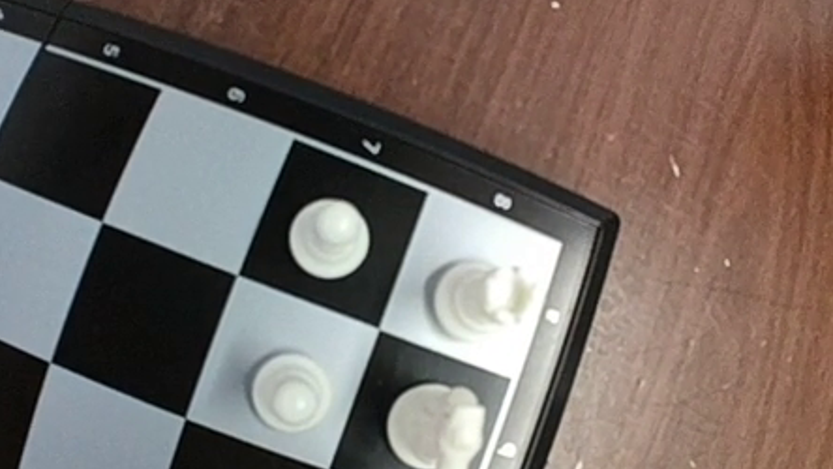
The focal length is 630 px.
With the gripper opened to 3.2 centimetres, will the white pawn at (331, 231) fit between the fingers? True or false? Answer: true
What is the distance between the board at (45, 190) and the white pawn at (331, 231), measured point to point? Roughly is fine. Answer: The board at (45, 190) and the white pawn at (331, 231) are 6 centimetres apart.
